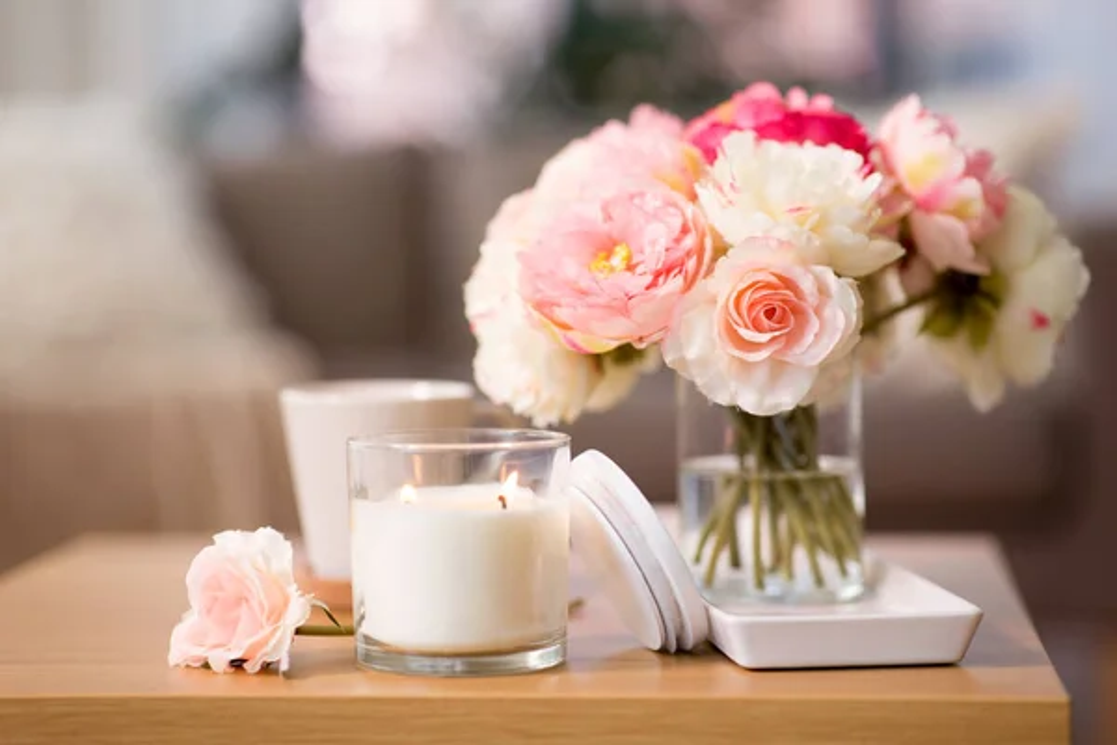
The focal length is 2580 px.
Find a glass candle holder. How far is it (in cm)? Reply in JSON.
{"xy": [460, 550], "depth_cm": 96.8}
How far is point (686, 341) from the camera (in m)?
1.00
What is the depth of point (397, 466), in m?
0.99
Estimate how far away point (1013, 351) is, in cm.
113.3
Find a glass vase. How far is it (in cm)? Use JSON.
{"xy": [773, 500], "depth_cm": 111.7}
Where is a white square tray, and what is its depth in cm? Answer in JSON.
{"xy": [851, 628], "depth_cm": 100.1}
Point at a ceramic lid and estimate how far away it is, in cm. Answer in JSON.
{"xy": [633, 557], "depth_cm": 101.5}
